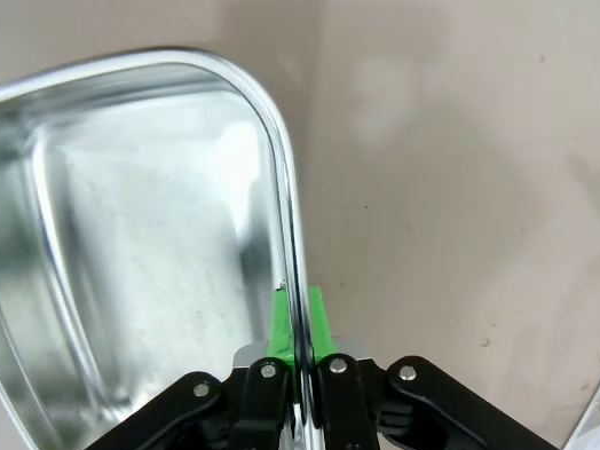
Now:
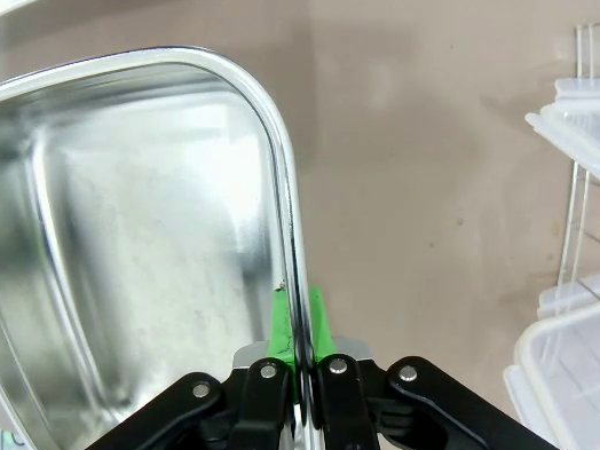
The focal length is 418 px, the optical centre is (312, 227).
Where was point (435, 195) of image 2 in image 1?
[459, 299]
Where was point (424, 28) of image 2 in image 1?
[499, 18]
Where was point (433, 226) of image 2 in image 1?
[444, 343]
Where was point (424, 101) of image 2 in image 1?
[476, 145]
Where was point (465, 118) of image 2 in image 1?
[534, 185]
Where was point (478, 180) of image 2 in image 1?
[527, 283]
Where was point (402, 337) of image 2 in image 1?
out of view
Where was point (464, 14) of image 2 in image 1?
[564, 13]
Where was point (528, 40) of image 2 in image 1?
out of view
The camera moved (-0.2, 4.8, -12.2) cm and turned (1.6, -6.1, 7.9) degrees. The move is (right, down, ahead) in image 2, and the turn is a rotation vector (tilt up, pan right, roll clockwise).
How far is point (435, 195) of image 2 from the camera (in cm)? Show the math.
Match in image 1: (459, 299)
Lens distortion: too large to triangulate
Depth by eye ≈ 28.2 cm
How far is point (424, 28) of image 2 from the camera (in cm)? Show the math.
Match in image 1: (499, 18)
Lens distortion: too large to triangulate
Depth by eye ≈ 24.7 cm
